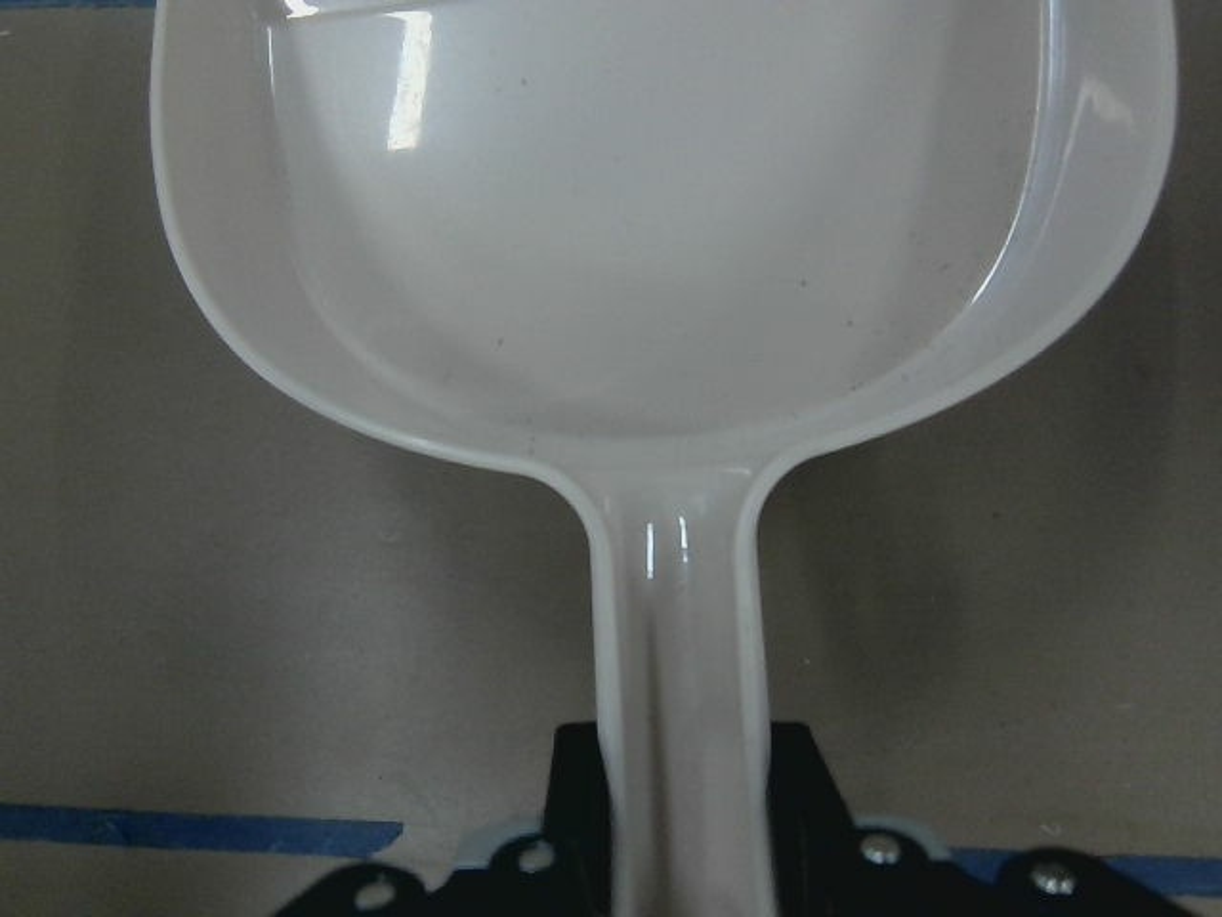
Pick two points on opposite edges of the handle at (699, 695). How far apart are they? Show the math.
True size ~ 2.8 cm
Opposite edges: (597, 700), (763, 692)
Apparent size = sqrt((763 - 597)**2 + (700 - 692)**2) = 166 px
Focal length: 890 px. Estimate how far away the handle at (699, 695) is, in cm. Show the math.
Depth = focal length * true size / apparent size = 890 * 2.8 / 166 = 15.0 cm
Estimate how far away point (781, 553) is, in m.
0.23
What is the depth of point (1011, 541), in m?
0.23
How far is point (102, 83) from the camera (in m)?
0.26
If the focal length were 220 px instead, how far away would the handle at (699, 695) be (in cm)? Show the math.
Depth = focal length * true size / apparent size = 220 * 2.8 / 166 = 3.7 cm
